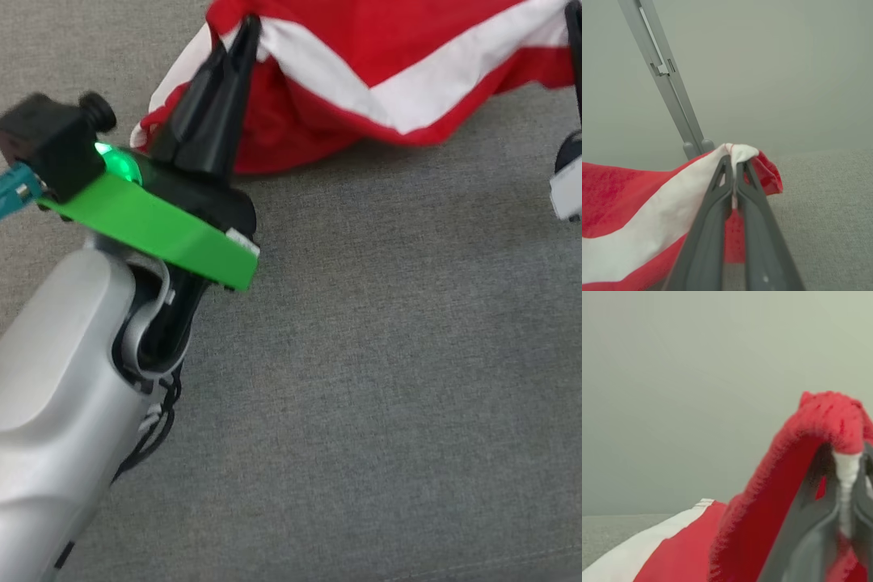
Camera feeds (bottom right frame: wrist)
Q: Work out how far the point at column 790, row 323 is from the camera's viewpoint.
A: Somewhere near 61.5 centimetres.
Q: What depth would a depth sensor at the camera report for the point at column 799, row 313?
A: Maybe 61.2 centimetres.
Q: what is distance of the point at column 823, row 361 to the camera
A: Somewhere near 68.8 centimetres.
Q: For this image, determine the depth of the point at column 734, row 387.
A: Around 64.8 centimetres.
